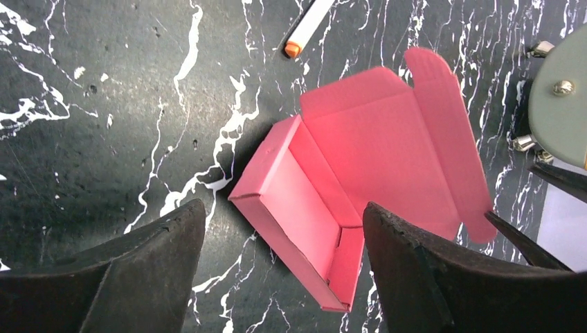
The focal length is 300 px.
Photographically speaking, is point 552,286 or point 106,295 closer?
point 552,286

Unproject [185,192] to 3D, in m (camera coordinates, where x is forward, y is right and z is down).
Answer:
(0.200, -0.069, 0.015)

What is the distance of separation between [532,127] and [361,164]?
0.403 m

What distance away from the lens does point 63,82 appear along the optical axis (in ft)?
0.513

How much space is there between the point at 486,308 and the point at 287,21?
0.729 ft

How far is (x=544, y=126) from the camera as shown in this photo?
1.446ft

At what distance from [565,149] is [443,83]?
1.323ft

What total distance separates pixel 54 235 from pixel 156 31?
130mm

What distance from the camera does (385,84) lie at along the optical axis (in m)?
0.174

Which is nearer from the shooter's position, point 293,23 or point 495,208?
point 293,23

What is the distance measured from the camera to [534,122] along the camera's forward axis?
1.485 ft

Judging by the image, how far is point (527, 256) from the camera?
16.5 cm

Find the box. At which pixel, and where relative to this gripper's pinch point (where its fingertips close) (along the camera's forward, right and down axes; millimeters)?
(360, 152), offset (63, 54, -29)

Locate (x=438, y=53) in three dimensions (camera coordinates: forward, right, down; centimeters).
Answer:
(34.1, 17.3, -13.3)

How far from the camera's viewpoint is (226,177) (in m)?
0.215

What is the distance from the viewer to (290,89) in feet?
0.774

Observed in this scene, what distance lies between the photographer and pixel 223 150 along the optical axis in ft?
0.693

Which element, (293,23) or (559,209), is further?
(559,209)

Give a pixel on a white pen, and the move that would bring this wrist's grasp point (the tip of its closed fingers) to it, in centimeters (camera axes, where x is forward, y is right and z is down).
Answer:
[309, 23], offset (7.7, 1.8, -12.8)
